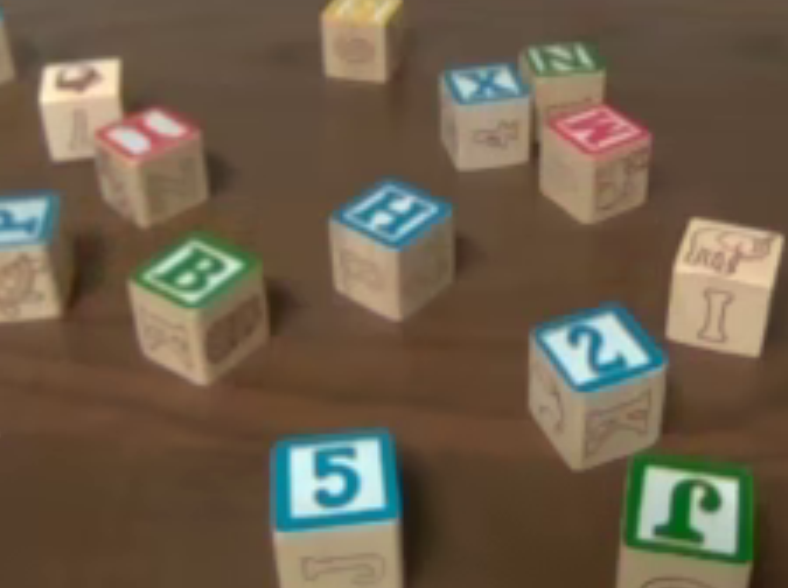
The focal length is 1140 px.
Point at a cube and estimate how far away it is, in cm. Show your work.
Pixel: (334, 481)
Endpoints: (273, 523), (399, 518)
Apparent span = √((399 − 273)² + (523 − 518)²) = 126 px
Real span ≈ 2.9 cm
Distance from the camera = focal length × real span / apparent span = 1140 × 2.9 / 126 = 26.2 cm
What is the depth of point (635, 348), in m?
0.316
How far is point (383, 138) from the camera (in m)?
0.470
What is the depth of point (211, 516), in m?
0.304
